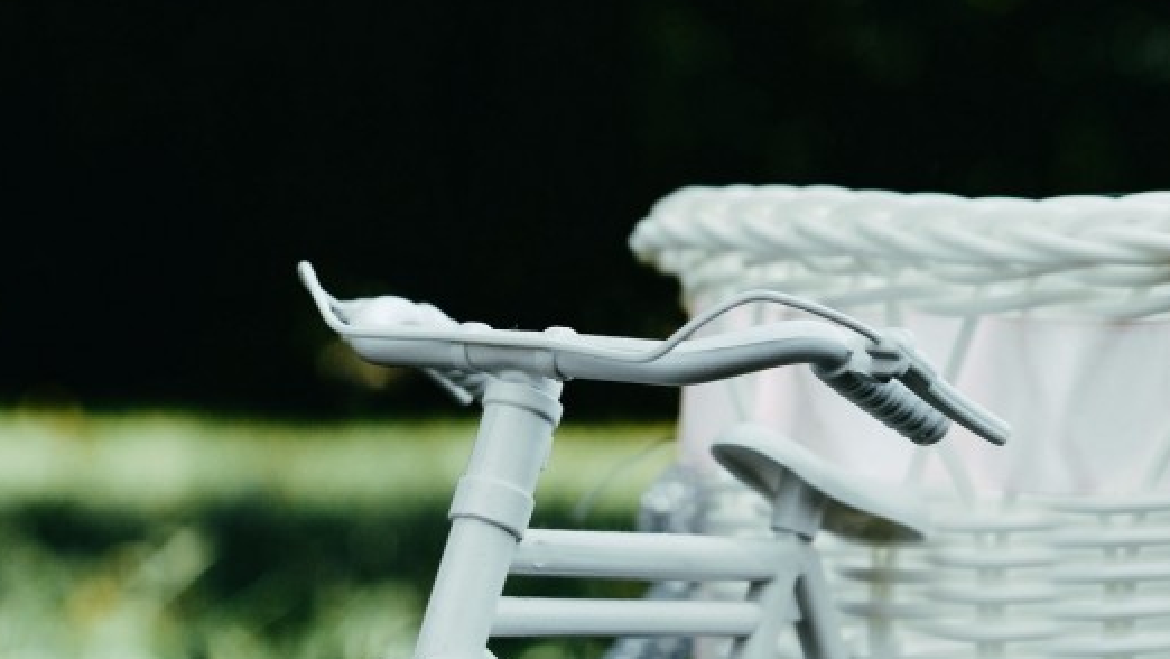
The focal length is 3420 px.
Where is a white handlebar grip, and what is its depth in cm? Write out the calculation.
Location: (888, 404)
Opposite edges: (816, 370), (944, 433)
Span in pixels = sqrt((944 - 816)^2 + (433 - 370)^2) = 143 px
True span: about 1.7 cm
Distance from the camera = focal length * true span / span in pixels = 3420 * 1.7 / 143 = 40.7 cm
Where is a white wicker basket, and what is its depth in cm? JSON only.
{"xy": [1164, 530], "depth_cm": 44.4}
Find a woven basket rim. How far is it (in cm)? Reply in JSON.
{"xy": [1135, 252], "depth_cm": 42.8}
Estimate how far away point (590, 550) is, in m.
0.413
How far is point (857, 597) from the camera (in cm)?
46.2
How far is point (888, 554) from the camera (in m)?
0.460
